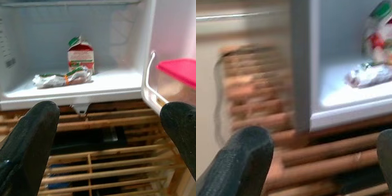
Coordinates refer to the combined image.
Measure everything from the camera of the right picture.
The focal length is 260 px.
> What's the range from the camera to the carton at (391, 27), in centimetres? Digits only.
43.2
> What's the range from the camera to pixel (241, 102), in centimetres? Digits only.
46.7
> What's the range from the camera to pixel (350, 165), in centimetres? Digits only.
31.5
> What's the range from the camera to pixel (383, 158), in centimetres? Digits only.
9.9
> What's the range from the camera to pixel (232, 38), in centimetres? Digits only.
68.9
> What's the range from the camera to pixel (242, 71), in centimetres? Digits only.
53.3
